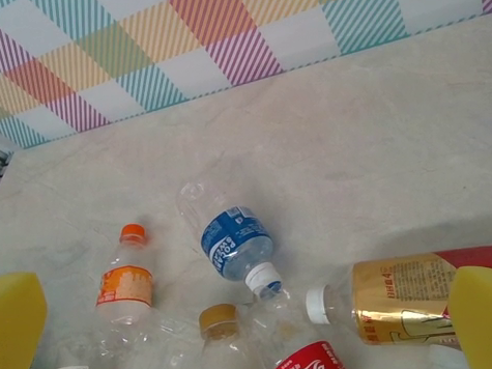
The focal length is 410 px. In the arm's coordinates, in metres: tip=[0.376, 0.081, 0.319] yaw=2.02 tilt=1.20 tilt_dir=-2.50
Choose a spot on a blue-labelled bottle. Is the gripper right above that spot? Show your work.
Blue-labelled bottle: pixel (230, 233)
Spot straight below the gripper: below the picture
Error right in the picture ~ -0.135 m
Error up in the picture ~ 0.153 m
Picture right, in the arm's axes = (cos(yaw), sin(yaw)) = (cos(2.02), sin(2.02)) = (-0.434, 0.901)
Picture up, in the arm's axes = (-sin(yaw), cos(yaw)) = (-0.901, -0.434)
Move = error right * picture right + error up * picture up = -0.135 * (-0.434, 0.901) + 0.153 * (-0.901, -0.434) = (-0.079, -0.188) m
Target = tip + move = (0.376, 0.081) + (-0.079, -0.188) = (0.297, -0.107) m
Distance to move = sqrt((-0.079)**2 + (-0.188)**2) = 0.204 m
Lined up (within 0.02 m)? 0.204 >= 0.02, so no
